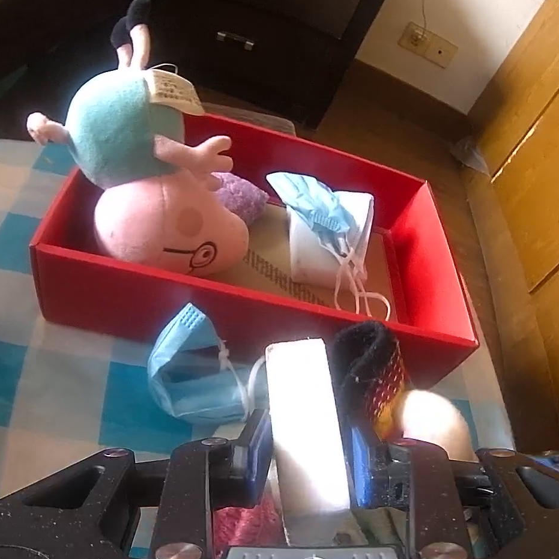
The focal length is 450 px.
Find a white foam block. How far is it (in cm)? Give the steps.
Pixel: (309, 456)
Edge pixels: (274, 451), (340, 439)
Size in the image = √((340 - 274)² + (451 - 439)²) = 67 px
True size ≈ 1.9 cm
Distance = focal length × true size / size in the image = 450 × 1.9 / 67 = 12.8 cm
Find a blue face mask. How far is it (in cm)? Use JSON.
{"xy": [196, 385], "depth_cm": 24.2}
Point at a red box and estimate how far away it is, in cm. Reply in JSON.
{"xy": [89, 290], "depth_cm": 23.0}
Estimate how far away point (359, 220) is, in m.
0.360
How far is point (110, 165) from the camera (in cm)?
22.4
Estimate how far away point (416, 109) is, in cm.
130.9
